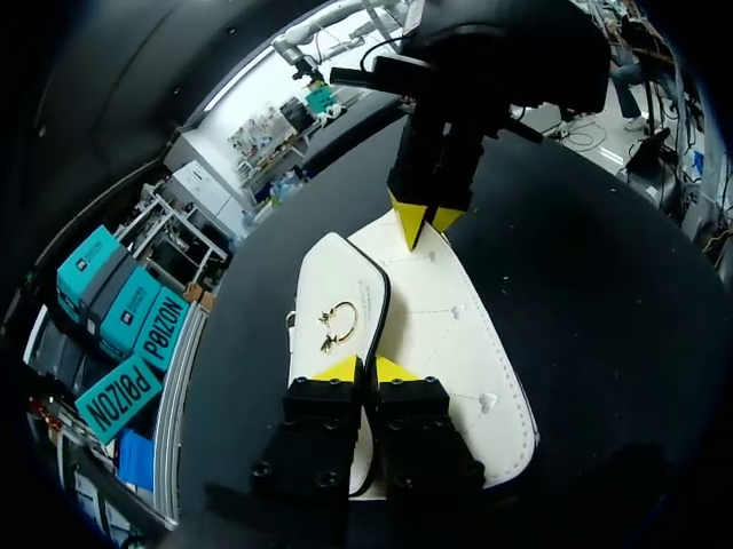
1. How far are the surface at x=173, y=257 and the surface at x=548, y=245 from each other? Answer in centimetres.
402.3 centimetres
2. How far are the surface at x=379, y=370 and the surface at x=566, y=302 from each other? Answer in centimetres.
12.1 centimetres
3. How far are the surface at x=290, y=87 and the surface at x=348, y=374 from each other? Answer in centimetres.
551.2 centimetres
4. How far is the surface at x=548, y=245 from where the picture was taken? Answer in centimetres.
14.0 centimetres
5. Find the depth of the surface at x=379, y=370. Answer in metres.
0.102 metres
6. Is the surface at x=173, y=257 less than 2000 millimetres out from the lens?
No
